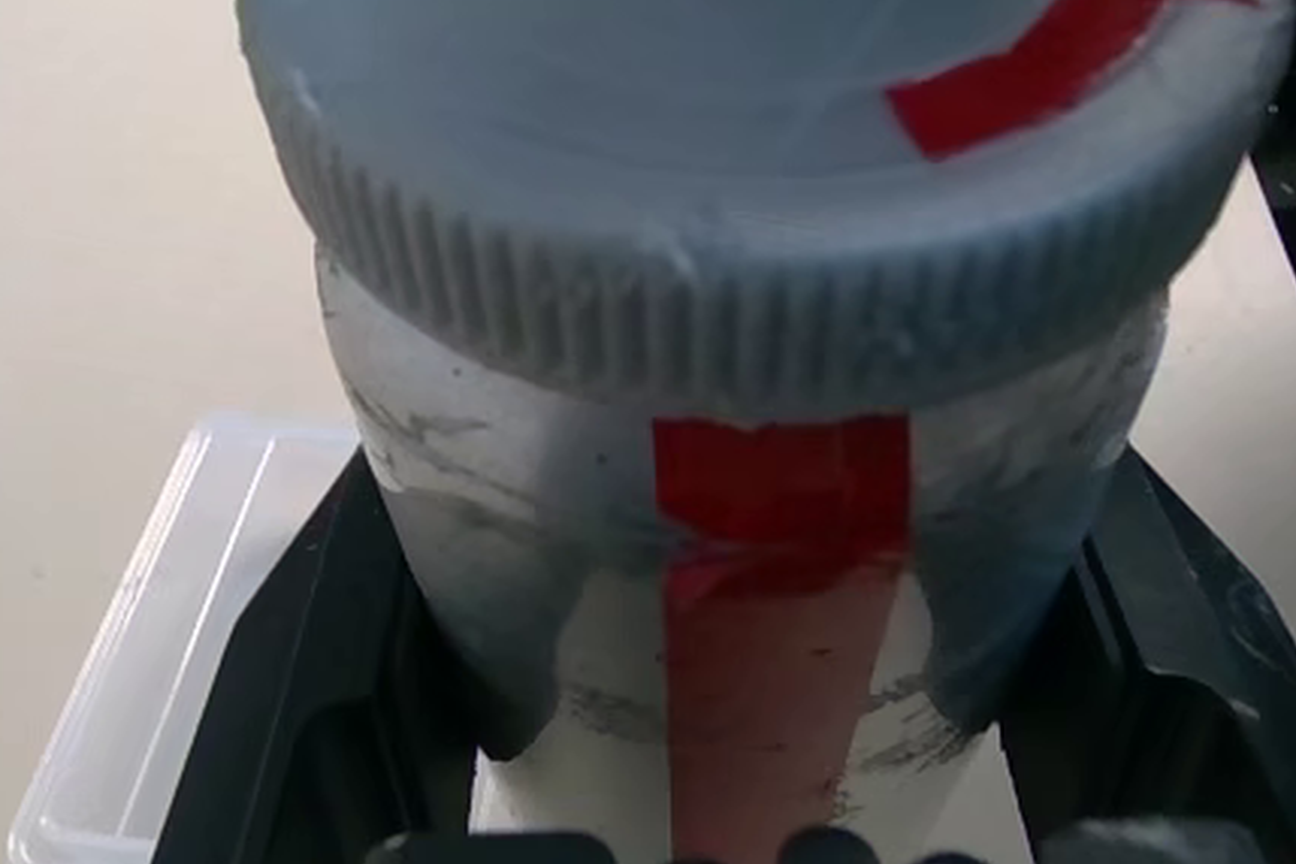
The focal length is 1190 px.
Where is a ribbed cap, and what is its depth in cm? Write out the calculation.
Position in the image: (783, 52)
Edges: (246, 49), (1285, 49)
Size in pixels = 1285 - 246 = 1039 px
Real size ~ 5.2 cm
Depth = focal length * real size / size in pixels = 1190 * 5.2 / 1039 = 6.0 cm
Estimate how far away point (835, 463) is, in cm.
6.1
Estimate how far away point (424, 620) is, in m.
0.090
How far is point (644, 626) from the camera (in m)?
0.072
